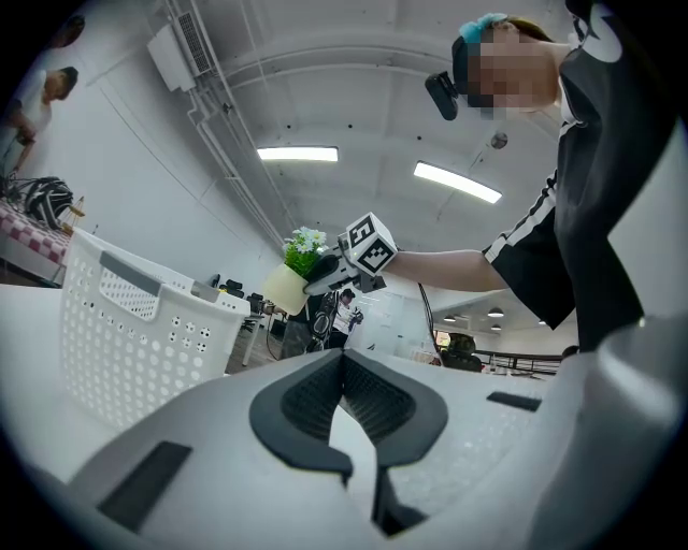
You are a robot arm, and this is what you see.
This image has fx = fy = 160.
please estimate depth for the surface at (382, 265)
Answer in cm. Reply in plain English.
The surface at (382, 265) is at a depth of 29.7 cm.
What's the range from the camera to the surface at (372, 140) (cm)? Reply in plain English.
The surface at (372, 140) has a depth from the camera of 211.8 cm.
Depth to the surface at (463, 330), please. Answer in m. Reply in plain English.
The range from the camera to the surface at (463, 330) is 5.444 m.
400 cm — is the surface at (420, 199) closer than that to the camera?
yes
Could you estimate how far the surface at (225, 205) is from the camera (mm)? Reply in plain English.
The camera sees the surface at (225, 205) at a depth of 2776 mm.
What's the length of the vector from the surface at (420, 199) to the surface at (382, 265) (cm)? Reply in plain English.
Straight-line distance, the surface at (420, 199) to the surface at (382, 265): 342.6 cm.
